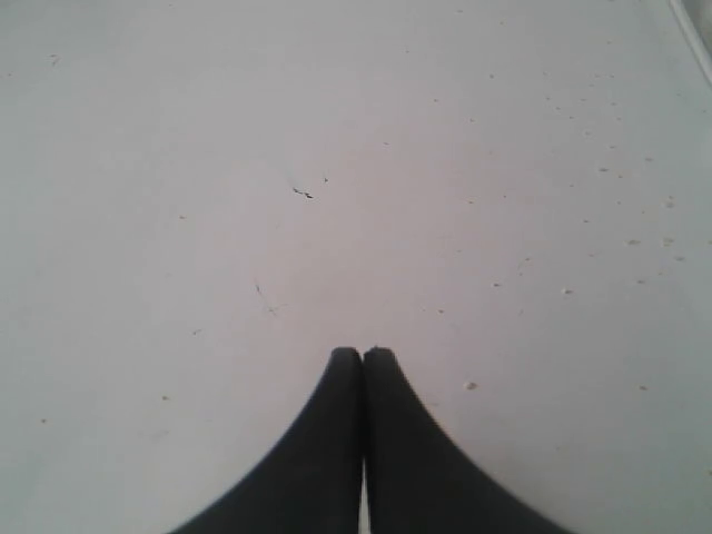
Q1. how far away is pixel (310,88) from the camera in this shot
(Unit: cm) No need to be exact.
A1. 39cm

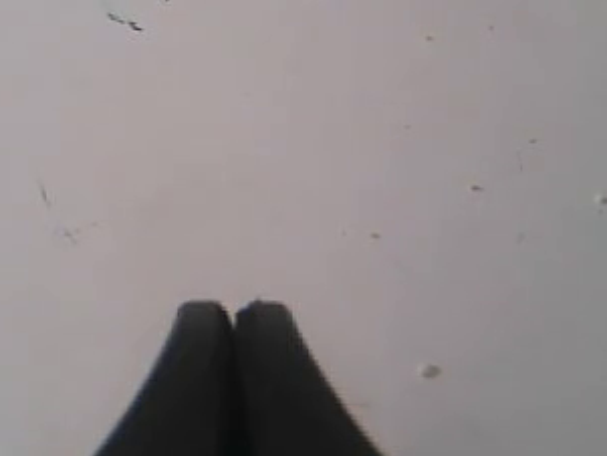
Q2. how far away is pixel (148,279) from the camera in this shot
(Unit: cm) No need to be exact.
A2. 26cm

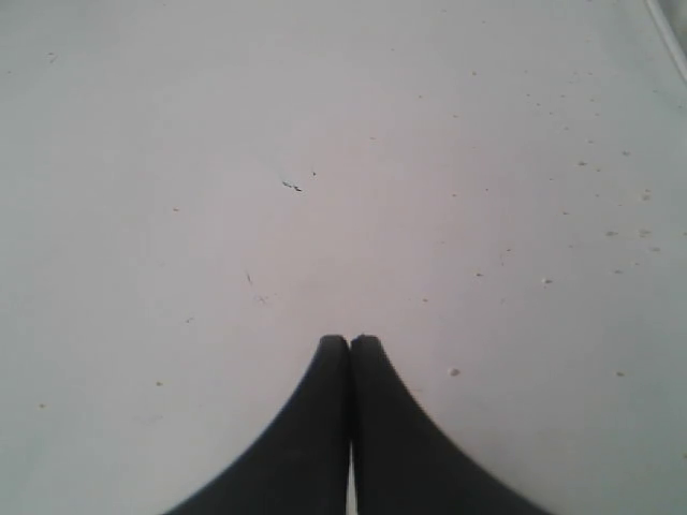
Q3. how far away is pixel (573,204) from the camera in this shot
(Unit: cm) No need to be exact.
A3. 30cm

